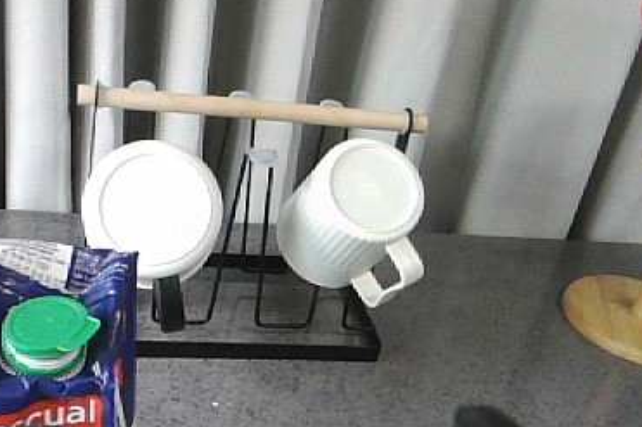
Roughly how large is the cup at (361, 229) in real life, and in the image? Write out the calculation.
Physical size ≈ 11.3 cm
Endpoints: (316, 284), (413, 167)
Apparent size = √((413 - 316)² + (284 - 167)²) = 152 px
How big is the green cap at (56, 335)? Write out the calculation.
Physical size ≈ 3.2 cm
Endpoints: (2, 335), (92, 335)
Apparent size = 92 - 2 = 90 px
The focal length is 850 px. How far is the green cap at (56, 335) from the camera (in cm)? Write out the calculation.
Distance from the camera = focal length · physical size / apparent size = 850 · 3.2 / 90 = 30.2 cm
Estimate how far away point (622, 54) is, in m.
0.764
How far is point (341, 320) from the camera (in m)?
0.679
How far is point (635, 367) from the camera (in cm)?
69.9
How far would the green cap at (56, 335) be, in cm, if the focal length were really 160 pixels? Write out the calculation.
Distance from the camera = focal length · physical size / apparent size = 160 · 3.2 / 90 = 5.7 cm
